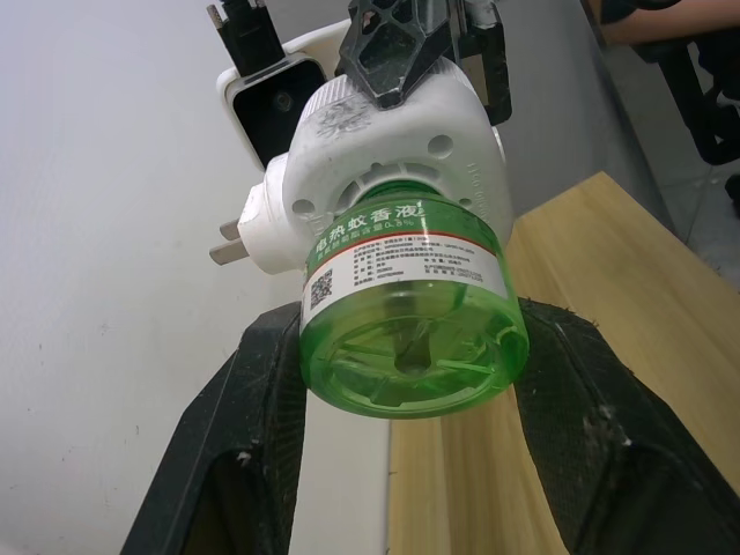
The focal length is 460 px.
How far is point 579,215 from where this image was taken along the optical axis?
0.516 metres

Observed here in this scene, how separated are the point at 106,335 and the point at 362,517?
212 mm

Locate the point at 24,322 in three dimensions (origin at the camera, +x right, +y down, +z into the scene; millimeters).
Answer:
(-155, 21, 203)

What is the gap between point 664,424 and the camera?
2.36 inches

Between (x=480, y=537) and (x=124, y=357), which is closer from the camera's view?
(x=124, y=357)

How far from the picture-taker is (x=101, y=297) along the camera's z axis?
0.241 metres

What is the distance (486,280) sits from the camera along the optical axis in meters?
0.076

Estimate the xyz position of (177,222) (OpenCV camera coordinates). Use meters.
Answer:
(-0.135, -0.038, 0.320)

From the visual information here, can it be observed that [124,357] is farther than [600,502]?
Yes

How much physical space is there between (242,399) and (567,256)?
0.469 m

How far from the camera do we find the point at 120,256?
0.266 metres

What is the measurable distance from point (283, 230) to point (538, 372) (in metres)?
0.068

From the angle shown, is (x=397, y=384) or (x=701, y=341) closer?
(x=397, y=384)

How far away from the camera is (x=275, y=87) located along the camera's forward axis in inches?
6.88

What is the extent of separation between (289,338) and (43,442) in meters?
0.169

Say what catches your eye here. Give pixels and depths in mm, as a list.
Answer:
- green liquid bottle (404, 313): 74 mm

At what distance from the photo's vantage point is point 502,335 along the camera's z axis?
0.254ft

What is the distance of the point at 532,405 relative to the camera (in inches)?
3.26
